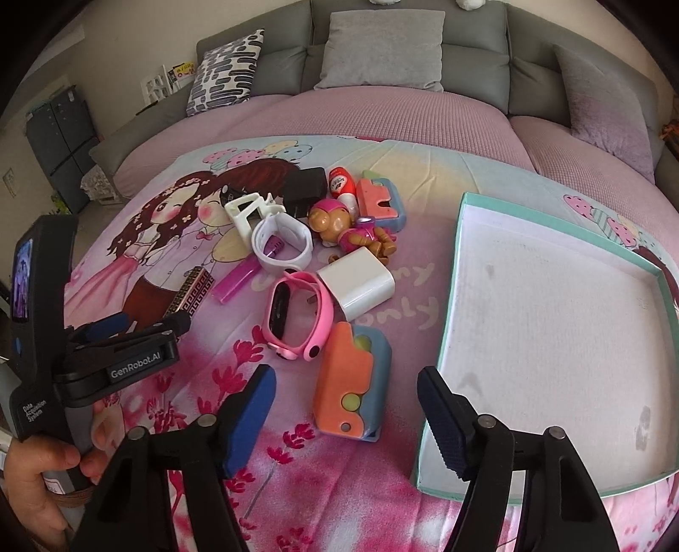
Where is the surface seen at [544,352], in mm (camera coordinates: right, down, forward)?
(146, 38, 146)

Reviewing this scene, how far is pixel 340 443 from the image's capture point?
0.140 metres

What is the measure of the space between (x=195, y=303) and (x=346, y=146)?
11.63 inches

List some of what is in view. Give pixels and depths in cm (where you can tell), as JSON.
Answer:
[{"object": "white charger block", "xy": [357, 283], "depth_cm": 17.7}, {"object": "grey sofa", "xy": [478, 63]}, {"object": "pink cover", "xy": [340, 123], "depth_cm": 42.9}, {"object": "white watch band", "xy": [282, 240]}, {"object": "pink watch", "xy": [293, 316], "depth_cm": 19.2}, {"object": "teal-rimmed empty box lid", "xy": [552, 331], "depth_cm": 15.3}]

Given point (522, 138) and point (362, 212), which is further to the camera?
point (522, 138)

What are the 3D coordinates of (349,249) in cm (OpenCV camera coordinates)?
(0.4, -4.0, 20.5)

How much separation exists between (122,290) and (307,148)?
1.062 feet

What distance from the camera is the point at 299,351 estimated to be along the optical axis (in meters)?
0.157

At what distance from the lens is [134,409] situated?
0.156 meters

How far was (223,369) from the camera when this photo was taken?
0.173 metres

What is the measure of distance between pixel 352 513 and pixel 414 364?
103 mm

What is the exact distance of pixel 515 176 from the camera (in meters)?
0.271

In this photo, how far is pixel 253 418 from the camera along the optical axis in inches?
3.19

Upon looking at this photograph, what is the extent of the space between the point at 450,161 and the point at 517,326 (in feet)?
0.801

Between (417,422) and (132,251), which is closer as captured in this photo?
(417,422)

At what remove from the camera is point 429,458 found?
0.415 feet

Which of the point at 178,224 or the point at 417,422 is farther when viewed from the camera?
the point at 178,224

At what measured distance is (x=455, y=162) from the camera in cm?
29.2
